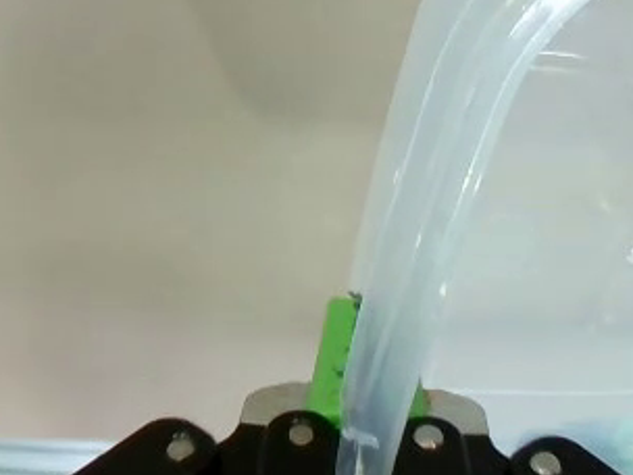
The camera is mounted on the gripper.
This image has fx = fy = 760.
Point x=134, y=65 lies at roughly 26.8 centimetres from the camera.
Point x=184, y=265 lies at roughly 31.4 centimetres from the camera.
Point x=46, y=107 lies at roughly 26.3 centimetres from the camera.
Point x=228, y=321 lies at roughly 33.4 centimetres from the camera.
Point x=107, y=182 lies at roughly 28.5 centimetres from the camera.
Point x=5, y=115 lies at roughly 25.8 centimetres from the camera.
In camera coordinates, point x=80, y=332 has a depth of 31.0 centimetres.
